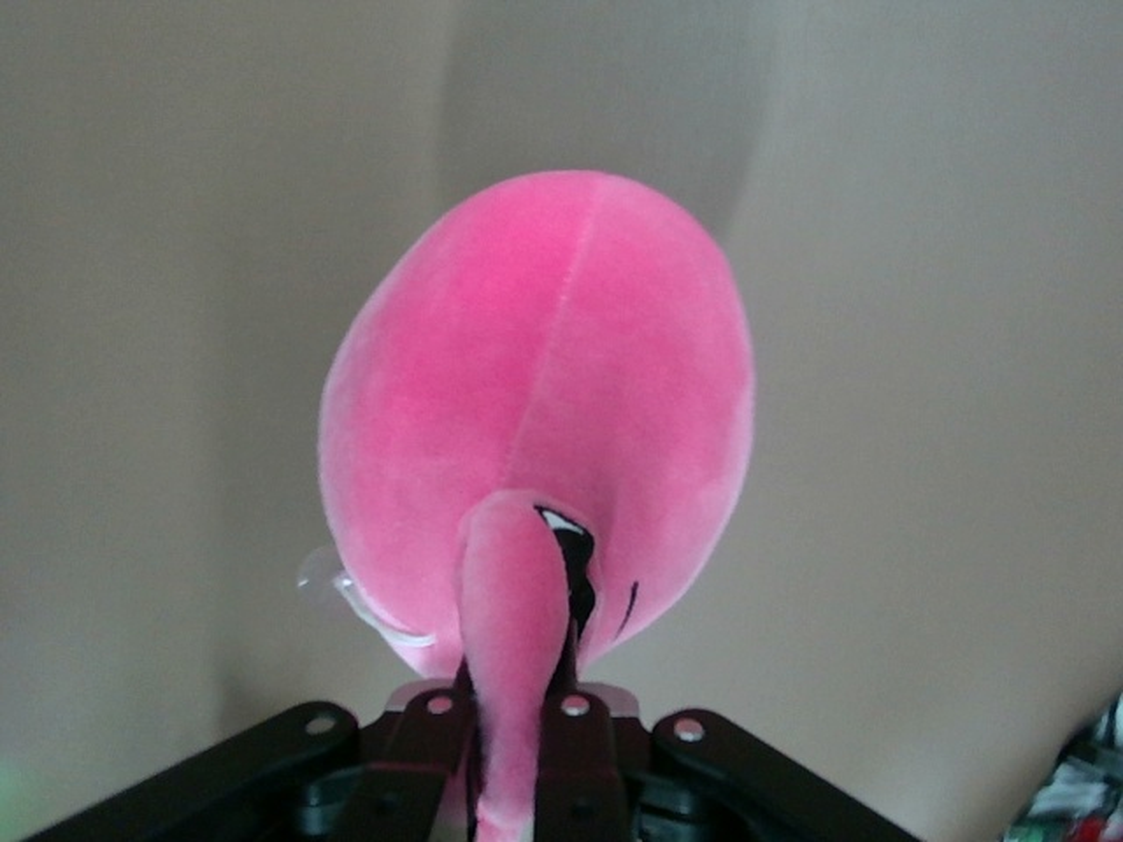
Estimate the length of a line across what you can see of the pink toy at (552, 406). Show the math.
Real size ≈ 15.0 cm
Opposite edges: (391, 643), (685, 213)
Size in pixels = √((685 − 391)² + (643 − 213)²) = 521 px
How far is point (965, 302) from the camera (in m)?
0.35
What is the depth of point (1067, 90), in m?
0.31
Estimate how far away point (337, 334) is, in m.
0.40
